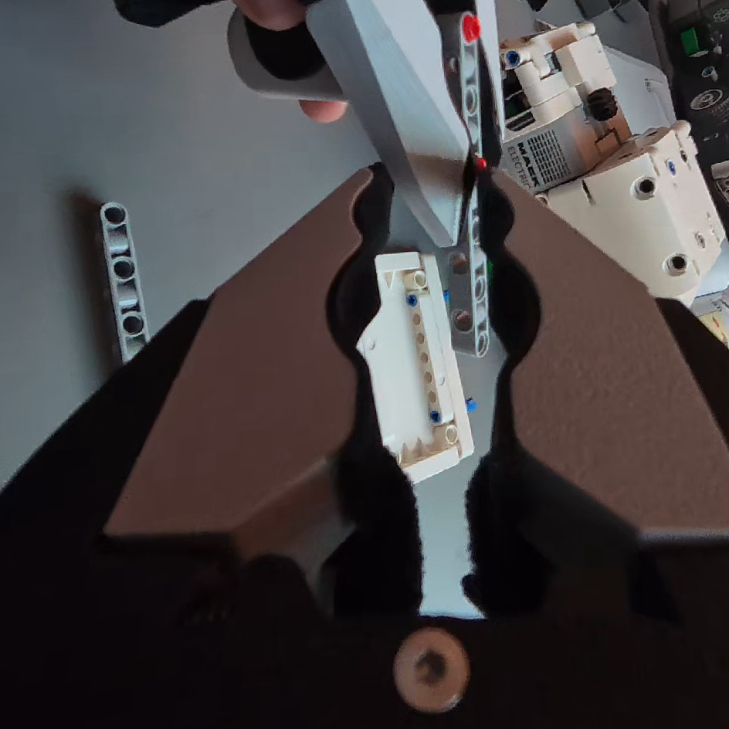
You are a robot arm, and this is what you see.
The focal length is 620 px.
1. what depth is the white panel seen at (415, 366) at
Report lengths in millimeters. Tell me briefly.
Looks like 259 millimeters.
2. The point at (179, 709) closer than 20 millimeters to the lens?
Nope
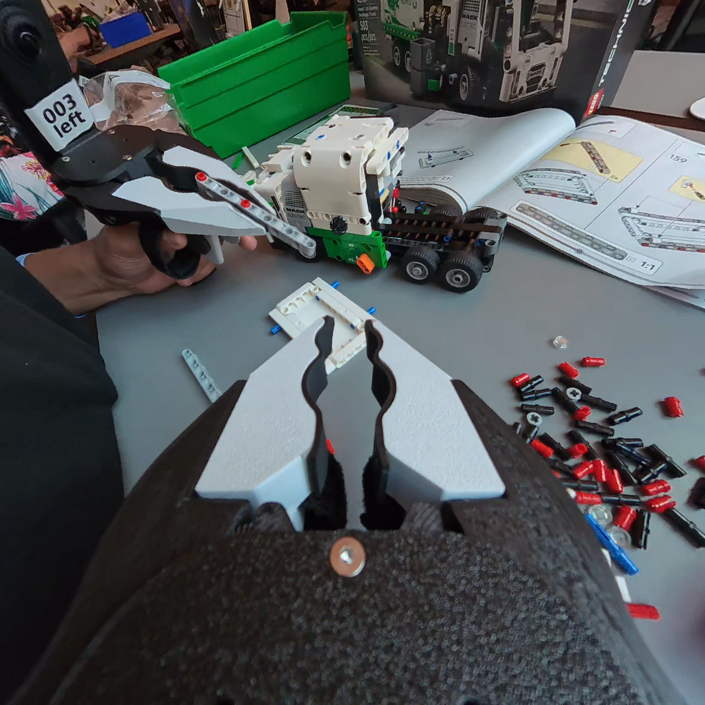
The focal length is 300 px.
3. what depth is the grey beam seen at (255, 211) at
Report lengths in millimeters. Tell me briefly.
Looks like 192 millimeters.
4. The truck seen at (358, 206) closer than 500 millimeters to the lens?
Yep
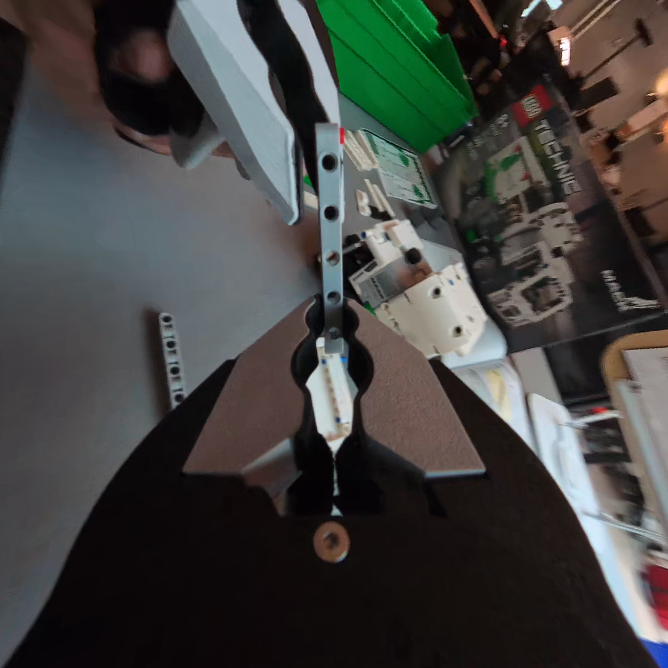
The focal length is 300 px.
5. what depth is the grey beam seen at (330, 222) at
Report lengths in millimeters. Tell me briefly.
Looks like 109 millimeters.
6. The point at (306, 345) closer than 200 millimeters to the lens?
Yep
